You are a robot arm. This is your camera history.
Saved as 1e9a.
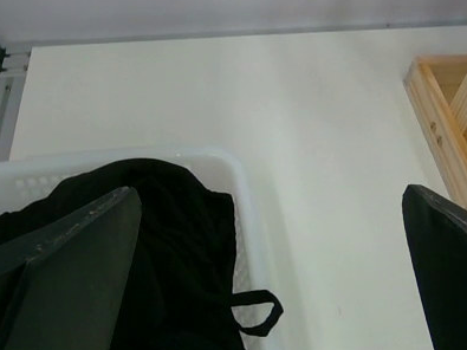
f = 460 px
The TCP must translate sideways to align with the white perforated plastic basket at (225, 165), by 4 centimetres left.
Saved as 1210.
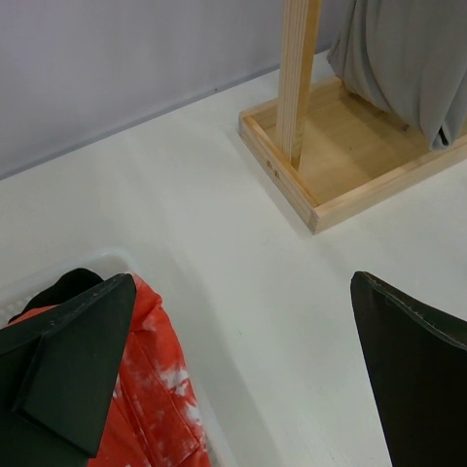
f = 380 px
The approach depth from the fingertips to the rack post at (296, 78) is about 35 centimetres.
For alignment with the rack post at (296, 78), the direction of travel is right.
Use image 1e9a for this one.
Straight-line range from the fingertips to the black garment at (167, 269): 22 centimetres.
